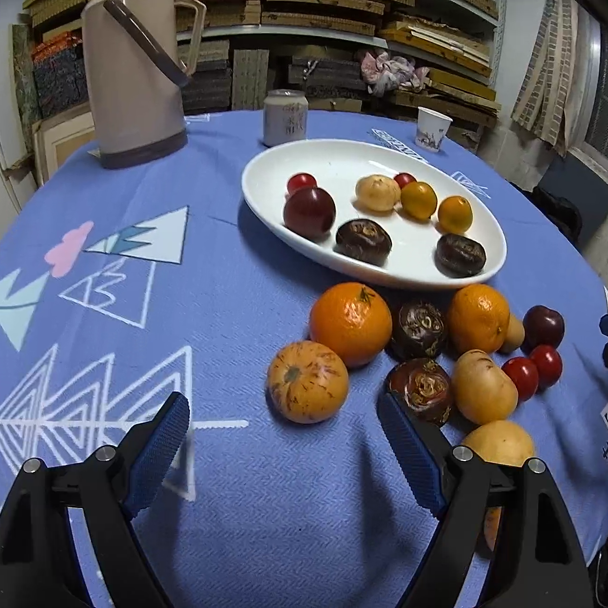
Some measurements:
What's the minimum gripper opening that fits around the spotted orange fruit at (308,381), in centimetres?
3.6 cm
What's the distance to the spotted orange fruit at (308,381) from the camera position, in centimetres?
12.1 cm
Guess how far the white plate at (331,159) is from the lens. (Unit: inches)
12.3 in
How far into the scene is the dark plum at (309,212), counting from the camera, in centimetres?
19.6 cm
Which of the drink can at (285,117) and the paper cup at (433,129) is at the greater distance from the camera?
the paper cup
